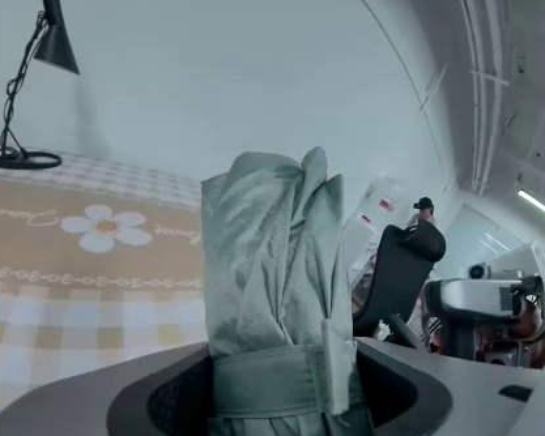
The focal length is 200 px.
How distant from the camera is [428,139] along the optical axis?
5.785 feet

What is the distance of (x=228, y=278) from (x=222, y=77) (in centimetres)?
92.0

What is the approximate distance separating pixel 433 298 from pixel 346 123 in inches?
52.04

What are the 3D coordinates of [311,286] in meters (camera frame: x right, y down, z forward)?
(0.020, 0.035, 0.095)

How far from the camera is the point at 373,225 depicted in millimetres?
1592

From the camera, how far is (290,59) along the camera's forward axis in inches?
32.44

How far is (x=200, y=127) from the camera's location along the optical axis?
2.651 feet

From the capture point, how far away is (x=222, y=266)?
0.103 meters

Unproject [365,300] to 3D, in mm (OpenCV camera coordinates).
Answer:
(431, 381, 805)

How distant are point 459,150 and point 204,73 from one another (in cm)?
372.9

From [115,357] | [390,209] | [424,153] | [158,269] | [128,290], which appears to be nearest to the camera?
[115,357]

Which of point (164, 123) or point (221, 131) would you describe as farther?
point (221, 131)

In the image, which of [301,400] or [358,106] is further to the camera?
[358,106]

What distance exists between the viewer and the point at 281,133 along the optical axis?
3.329 feet

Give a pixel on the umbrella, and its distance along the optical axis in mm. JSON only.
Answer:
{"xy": [273, 336], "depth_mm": 85}

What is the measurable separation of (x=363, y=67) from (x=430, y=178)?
209.1 cm

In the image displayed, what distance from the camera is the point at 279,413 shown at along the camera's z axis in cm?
6.2

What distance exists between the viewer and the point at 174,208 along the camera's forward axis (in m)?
0.531
